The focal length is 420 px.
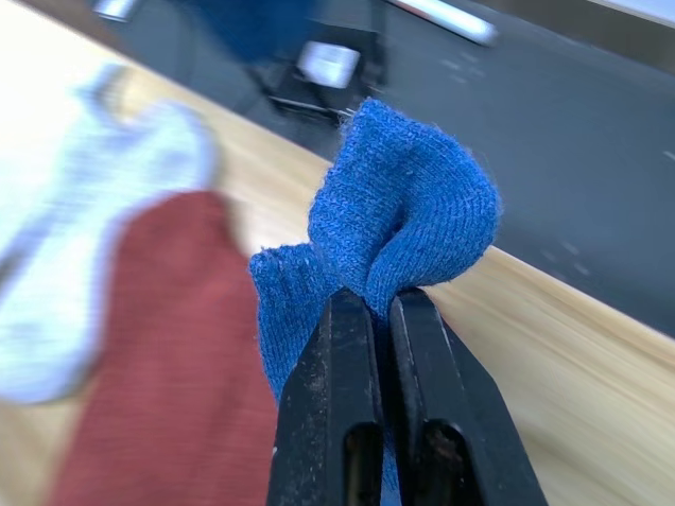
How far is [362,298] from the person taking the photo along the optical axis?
0.291 feet

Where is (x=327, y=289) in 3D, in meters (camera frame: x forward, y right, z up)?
(0.103, -0.003, -0.009)

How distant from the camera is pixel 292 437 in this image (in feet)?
0.19

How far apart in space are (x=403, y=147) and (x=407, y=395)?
5.3 cm

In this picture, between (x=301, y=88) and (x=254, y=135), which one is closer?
(x=254, y=135)

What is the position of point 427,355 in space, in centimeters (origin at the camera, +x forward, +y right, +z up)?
(6.8, 1.4, -1.7)

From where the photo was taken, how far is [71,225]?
0.786ft

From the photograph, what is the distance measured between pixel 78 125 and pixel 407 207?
0.26 m

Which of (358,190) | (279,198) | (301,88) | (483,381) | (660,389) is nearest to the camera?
(483,381)

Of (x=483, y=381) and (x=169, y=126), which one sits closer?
(x=483, y=381)

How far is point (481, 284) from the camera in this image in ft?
0.66

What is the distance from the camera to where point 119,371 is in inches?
8.39

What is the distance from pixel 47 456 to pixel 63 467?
0.068ft

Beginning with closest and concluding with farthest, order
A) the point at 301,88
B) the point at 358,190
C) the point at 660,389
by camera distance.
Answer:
1. the point at 358,190
2. the point at 660,389
3. the point at 301,88

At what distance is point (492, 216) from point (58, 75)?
0.31 meters

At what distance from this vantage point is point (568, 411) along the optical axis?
7.10 inches

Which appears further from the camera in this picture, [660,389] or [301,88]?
[301,88]

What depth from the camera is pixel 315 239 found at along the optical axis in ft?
0.34

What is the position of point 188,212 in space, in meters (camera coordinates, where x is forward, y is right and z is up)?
(0.227, -0.082, 0.022)

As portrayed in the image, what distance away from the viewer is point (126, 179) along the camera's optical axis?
0.795ft

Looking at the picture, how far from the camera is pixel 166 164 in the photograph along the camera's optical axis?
24.0 centimetres

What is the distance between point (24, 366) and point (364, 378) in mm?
239

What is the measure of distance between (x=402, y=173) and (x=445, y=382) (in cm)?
4.8
